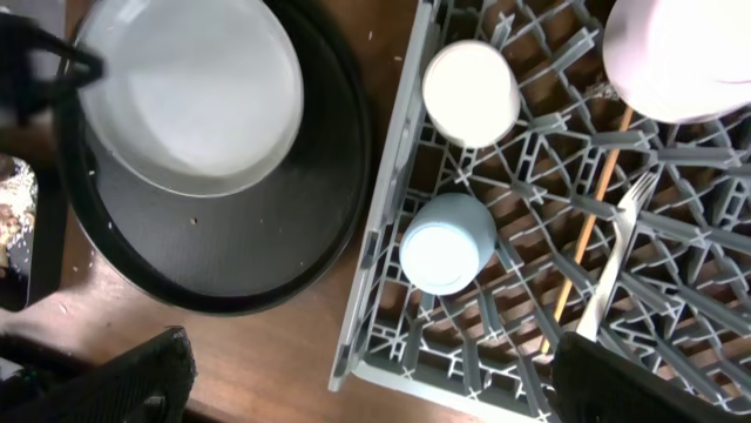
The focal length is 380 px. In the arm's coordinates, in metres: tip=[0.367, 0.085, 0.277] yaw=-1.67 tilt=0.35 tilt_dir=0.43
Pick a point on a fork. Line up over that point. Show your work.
Fork: pixel (637, 194)
Going straight down, the gripper lands at: (419, 227)
Offset right in the image ≈ 0.176 m
Offset up in the image ≈ 0.021 m
Image right, in the arm's axes = (cos(yaw), sin(yaw)) = (cos(-1.67), sin(-1.67)) = (-0.099, -0.995)
Image up, in the arm's axes = (-sin(yaw), cos(yaw)) = (0.995, -0.099)
Move = offset right × image right + offset up × image up = 0.176 × (-0.099, -0.995) + 0.021 × (0.995, -0.099) = (0.003, -0.177) m
Target = tip + move = (0.367, 0.085) + (0.003, -0.177) = (0.370, -0.092) m
Distance to move = √(0.003² + (-0.177)²) = 0.177 m
Lined up already (within 0.02 m)? 0.177 ≥ 0.02, so no
